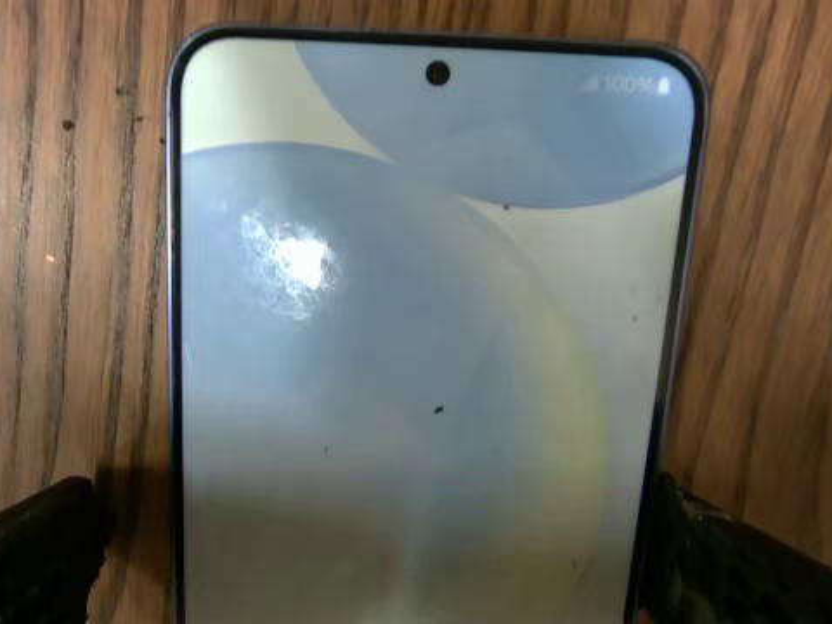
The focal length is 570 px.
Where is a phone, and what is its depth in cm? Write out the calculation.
Location: (432, 184)
Endpoints: (170, 325), (676, 325)
Size in pixels = 676 − 170 = 506 px
Real size ≈ 8.1 cm
Distance from the camera = focal length × real size ÷ size in pixels = 570 × 8.1 ÷ 506 = 9.1 cm
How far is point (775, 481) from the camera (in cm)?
9.7
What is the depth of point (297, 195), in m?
0.087
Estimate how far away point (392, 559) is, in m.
0.098
